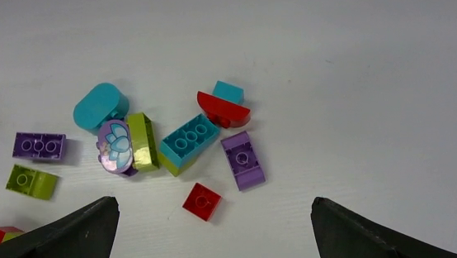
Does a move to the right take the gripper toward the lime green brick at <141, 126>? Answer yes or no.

no

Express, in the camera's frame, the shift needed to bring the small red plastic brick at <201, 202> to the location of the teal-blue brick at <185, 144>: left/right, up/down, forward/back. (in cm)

left 1.7, then up 6.3, then back 0.6

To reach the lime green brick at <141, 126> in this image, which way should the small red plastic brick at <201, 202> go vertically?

up

